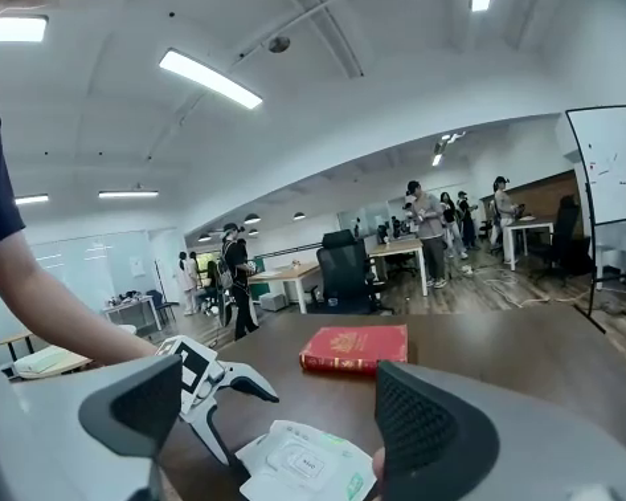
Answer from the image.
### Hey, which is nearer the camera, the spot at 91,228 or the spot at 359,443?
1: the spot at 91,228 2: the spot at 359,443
2: the spot at 359,443

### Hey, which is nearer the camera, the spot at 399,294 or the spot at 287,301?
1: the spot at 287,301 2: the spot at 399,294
2: the spot at 399,294

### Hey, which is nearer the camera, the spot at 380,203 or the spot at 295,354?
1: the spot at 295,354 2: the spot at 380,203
1: the spot at 295,354

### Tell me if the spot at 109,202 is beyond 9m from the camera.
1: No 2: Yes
1: No

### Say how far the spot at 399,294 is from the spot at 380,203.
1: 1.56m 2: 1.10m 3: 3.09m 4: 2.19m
3: 3.09m

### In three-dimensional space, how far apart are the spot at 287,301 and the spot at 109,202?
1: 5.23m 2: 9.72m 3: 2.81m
1: 5.23m

